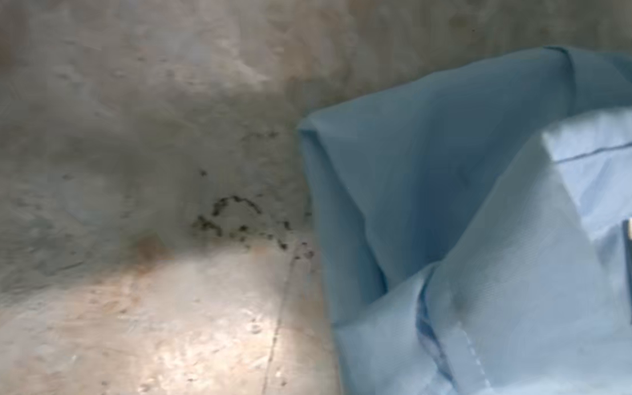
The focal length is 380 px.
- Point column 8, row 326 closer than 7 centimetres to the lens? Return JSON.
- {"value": false}
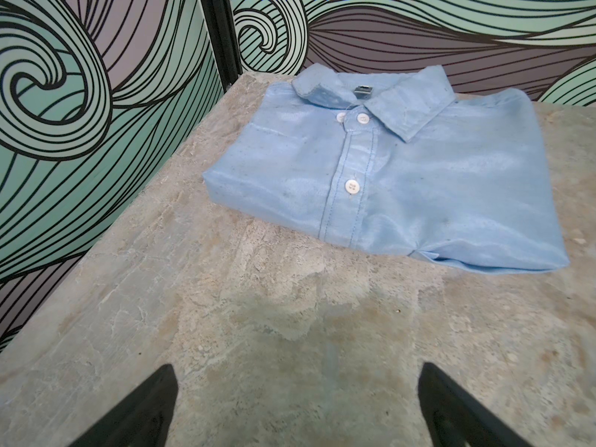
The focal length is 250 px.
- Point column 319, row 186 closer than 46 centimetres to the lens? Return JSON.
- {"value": true}
